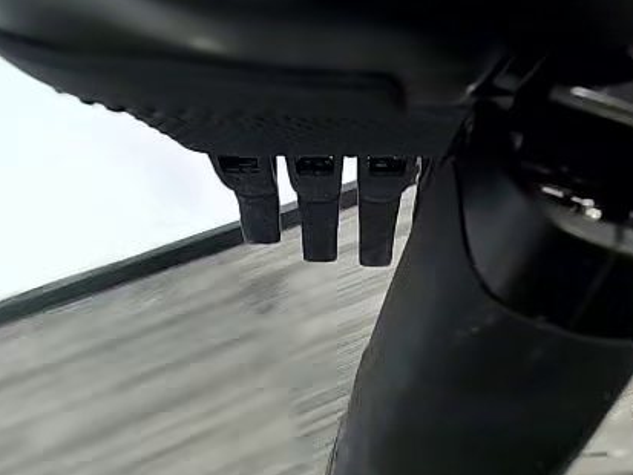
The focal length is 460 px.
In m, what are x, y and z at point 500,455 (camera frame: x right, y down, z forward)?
(0.028, 0.033, 0.066)

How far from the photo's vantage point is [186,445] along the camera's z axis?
51.9 centimetres

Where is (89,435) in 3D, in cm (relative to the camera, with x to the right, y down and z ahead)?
(-24.5, 21.6, 52.0)

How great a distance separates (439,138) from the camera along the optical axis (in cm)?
6.8

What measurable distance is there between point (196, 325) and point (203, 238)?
10.7cm

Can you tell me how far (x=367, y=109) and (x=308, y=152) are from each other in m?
0.020

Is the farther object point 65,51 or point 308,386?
point 308,386

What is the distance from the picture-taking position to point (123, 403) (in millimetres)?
530

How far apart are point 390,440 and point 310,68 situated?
58 millimetres

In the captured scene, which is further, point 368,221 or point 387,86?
point 368,221

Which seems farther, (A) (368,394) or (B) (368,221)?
(B) (368,221)

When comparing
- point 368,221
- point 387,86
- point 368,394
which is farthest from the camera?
point 368,221

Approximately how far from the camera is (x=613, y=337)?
5.3 cm

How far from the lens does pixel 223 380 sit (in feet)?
1.768

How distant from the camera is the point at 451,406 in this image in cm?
6.6

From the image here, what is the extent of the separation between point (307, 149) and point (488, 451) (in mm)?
55

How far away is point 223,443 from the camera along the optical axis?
51.9 centimetres

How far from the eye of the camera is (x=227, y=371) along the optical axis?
1.778 ft

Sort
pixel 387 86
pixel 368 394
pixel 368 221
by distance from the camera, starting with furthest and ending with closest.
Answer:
pixel 368 221 → pixel 368 394 → pixel 387 86

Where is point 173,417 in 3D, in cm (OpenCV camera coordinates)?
(-15.8, 20.2, 52.7)

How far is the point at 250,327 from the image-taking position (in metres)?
0.556

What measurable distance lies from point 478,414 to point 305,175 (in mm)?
66

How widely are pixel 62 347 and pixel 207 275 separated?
0.574 ft
